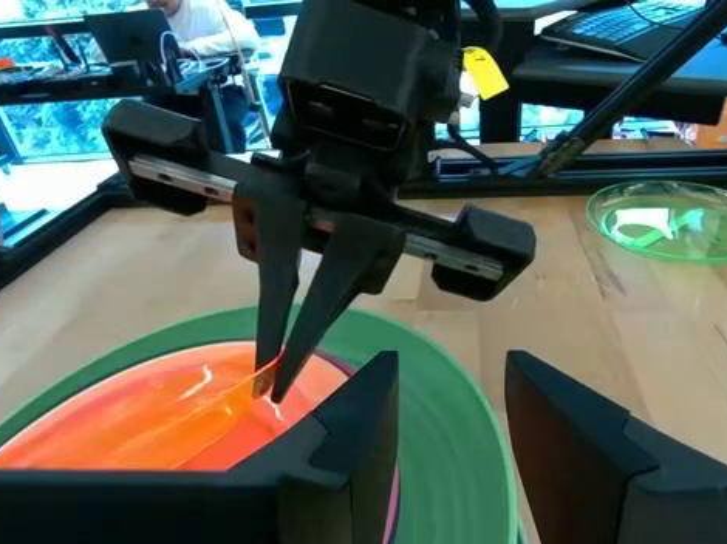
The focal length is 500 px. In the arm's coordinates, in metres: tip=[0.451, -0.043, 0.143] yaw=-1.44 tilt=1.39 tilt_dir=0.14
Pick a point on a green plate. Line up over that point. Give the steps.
Green plate: pixel (679, 221)
Where the gripper would land: below the image
Error right in the image ≈ 0.240 m
Error up in the image ≈ 0.348 m
Image right, in the arm's axes = (cos(yaw), sin(yaw)) = (cos(-1.44), sin(-1.44)) = (0.130, -0.991)
Image up, in the arm's axes = (-sin(yaw), cos(yaw)) = (0.991, 0.130)
Move = error right · image right + error up · image up = 0.240 · (0.130, -0.991) + 0.348 · (0.991, 0.130) = (0.376, -0.193) m
Target = tip + move = (0.451, -0.043) + (0.376, -0.193) = (0.827, -0.236) m
Length of the move = √(0.376² + (-0.193)²) = 0.423 m
Lined up before moving (within 0.02 m)? 0.423 ≥ 0.02, so no
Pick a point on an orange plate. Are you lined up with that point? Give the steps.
Orange plate: pixel (170, 416)
Where the gripper would land: below the image
Error right in the image ≈ -0.123 m
Error up in the image ≈ 0.082 m
Image right, in the arm's axes = (cos(yaw), sin(yaw)) = (cos(-1.44), sin(-1.44)) = (0.130, -0.991)
Image up, in the arm's axes = (-sin(yaw), cos(yaw)) = (0.991, 0.130)
Move = error right · image right + error up · image up = -0.123 · (0.130, -0.991) + 0.082 · (0.991, 0.130) = (0.065, 0.133) m
Target = tip + move = (0.451, -0.043) + (0.065, 0.133) = (0.516, 0.090) m
Length of the move = √(0.065² + 0.133²) = 0.148 m
Lined up (within 0.02 m)? 0.148 ≥ 0.02, so no
